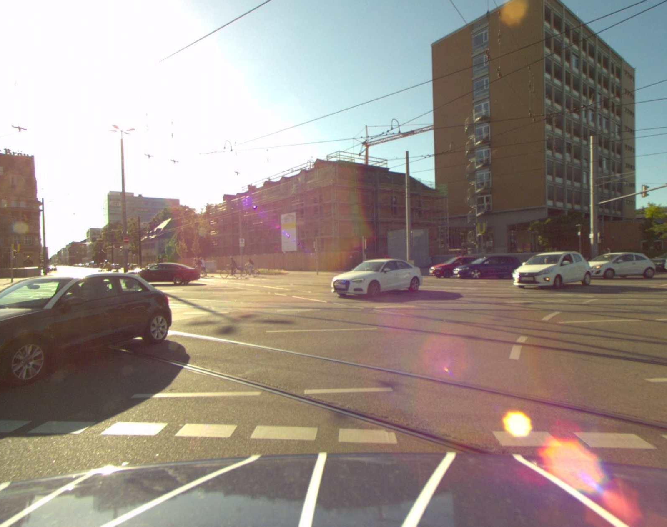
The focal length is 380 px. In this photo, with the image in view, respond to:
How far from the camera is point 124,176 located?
35068mm

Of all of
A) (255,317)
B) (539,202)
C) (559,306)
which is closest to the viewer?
(255,317)

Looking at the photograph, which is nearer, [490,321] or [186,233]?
[490,321]

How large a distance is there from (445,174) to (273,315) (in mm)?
60756

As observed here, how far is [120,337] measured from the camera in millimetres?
6201

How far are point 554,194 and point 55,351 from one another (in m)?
62.9

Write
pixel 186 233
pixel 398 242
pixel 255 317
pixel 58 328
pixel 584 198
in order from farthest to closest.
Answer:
1. pixel 186 233
2. pixel 584 198
3. pixel 398 242
4. pixel 255 317
5. pixel 58 328

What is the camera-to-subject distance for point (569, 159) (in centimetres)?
5925

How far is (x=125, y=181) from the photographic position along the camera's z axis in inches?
1384

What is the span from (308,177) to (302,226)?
21.7ft

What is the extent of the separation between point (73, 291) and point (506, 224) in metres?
60.6

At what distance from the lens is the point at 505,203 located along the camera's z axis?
5757 centimetres

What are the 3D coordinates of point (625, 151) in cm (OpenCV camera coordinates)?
(5648, -2171, 7520)

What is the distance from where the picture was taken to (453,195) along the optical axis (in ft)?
212

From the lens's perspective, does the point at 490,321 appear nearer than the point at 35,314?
No

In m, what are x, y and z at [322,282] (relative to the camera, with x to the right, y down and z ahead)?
(-0.74, 1.18, 23.37)

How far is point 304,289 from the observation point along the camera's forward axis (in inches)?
755

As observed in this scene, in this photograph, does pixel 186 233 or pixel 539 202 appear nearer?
pixel 539 202

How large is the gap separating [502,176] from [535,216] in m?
7.84

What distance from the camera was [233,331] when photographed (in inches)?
343

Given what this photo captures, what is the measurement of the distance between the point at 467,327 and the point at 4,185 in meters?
92.3

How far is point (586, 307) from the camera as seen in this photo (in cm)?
1142

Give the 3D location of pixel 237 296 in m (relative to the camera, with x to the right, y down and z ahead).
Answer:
(-4.25, 1.46, 16.52)
